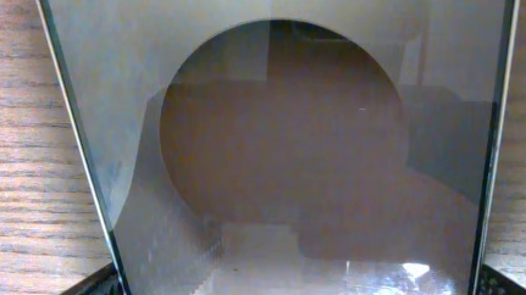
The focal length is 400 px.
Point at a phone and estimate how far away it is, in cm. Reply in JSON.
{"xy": [281, 55], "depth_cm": 7.4}
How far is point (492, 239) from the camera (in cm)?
9.0
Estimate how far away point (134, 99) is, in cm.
7.8
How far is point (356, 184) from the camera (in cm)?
8.4
